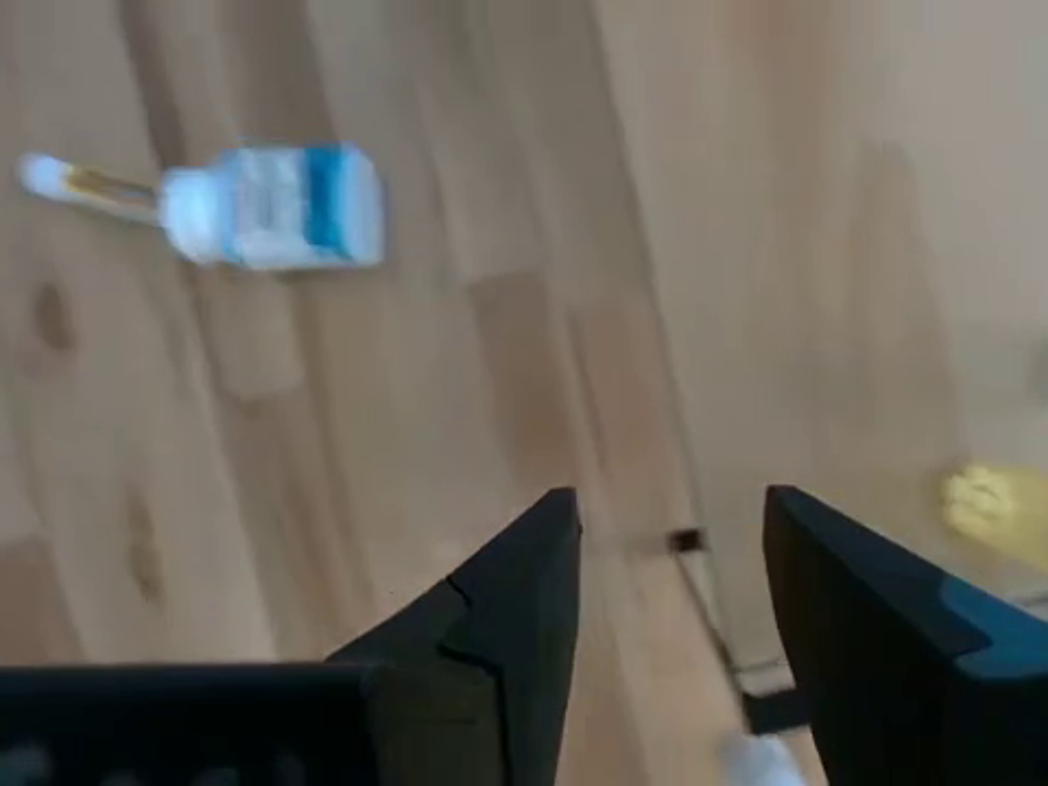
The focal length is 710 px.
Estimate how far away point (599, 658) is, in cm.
35.4
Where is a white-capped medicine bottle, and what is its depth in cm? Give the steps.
Position in the image: (280, 208)
Edge pixels: (158, 212), (380, 205)
Size in the image = √((380 - 158)² + (212 - 205)²) = 222 px
Actual size ≈ 9.8 cm
Depth = focal length · actual size / size in the image = 710 · 9.8 / 222 = 31.3 cm
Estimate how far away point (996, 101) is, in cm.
20.4
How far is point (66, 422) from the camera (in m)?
0.333
